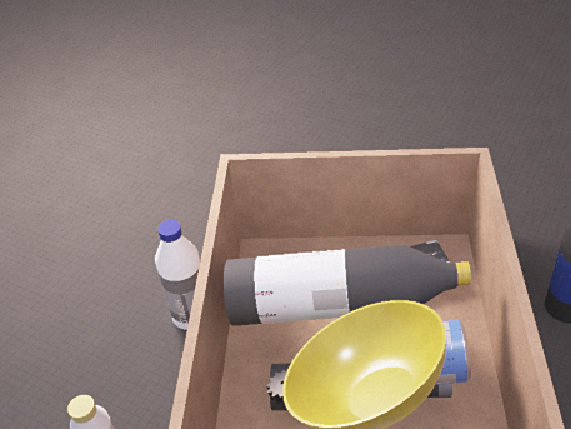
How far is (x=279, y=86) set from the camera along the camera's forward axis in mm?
1496

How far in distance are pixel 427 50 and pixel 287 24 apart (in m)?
0.361

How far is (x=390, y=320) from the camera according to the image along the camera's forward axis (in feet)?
2.635

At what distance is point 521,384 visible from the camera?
0.788 metres

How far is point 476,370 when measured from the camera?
3.037 feet

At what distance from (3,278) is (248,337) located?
43.2cm

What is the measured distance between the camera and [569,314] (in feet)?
3.162

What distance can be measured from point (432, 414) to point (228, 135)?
715 millimetres

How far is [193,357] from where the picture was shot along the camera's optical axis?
77.4 centimetres

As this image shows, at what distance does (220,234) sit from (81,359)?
0.275 meters

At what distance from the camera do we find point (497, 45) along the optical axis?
1559 millimetres

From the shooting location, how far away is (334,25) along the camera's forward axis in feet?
5.525

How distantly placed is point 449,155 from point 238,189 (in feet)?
1.071

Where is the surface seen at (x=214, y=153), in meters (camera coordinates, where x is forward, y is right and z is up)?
(1.337, -0.138, 0.119)

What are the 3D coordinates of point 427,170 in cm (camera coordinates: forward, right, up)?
(103.4, 21.5, 6.6)

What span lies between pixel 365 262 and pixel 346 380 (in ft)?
0.494

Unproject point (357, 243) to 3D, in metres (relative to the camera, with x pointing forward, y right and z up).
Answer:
(1.123, 0.119, -0.047)

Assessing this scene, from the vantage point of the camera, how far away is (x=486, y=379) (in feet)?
3.000
